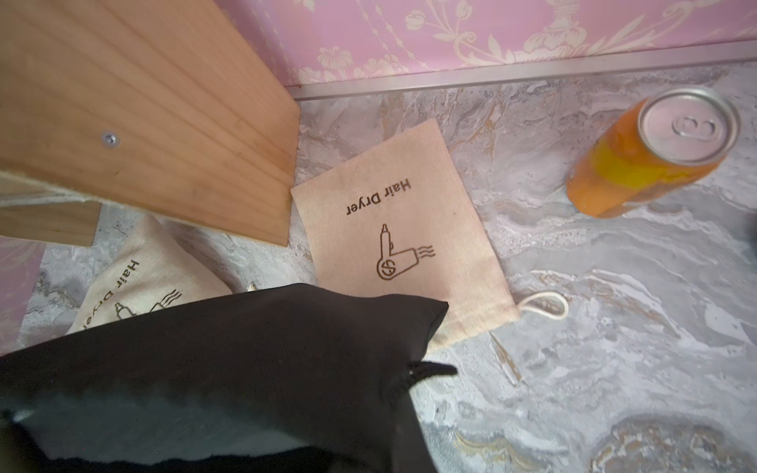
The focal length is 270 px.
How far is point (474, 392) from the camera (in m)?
0.276
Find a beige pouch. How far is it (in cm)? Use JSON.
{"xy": [387, 212], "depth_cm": 33.6}
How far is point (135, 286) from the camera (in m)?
0.329
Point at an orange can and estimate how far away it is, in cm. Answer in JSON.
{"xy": [668, 142], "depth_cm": 17.6}
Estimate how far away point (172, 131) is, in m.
0.213
